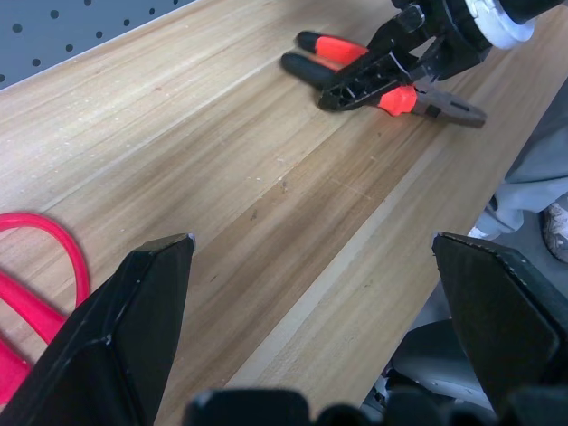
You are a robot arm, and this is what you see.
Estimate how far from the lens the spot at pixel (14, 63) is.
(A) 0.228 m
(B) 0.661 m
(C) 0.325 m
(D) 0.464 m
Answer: (A)
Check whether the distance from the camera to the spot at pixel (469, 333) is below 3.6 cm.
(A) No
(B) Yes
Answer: (A)
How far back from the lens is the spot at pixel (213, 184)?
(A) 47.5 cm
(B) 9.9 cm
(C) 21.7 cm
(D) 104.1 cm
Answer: (C)
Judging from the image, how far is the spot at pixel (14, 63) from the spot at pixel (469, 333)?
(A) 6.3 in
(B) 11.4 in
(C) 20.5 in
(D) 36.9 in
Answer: (B)
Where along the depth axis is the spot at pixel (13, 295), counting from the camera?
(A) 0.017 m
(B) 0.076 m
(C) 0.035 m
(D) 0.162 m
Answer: (D)
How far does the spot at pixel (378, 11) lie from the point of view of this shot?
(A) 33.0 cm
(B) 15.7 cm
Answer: (A)
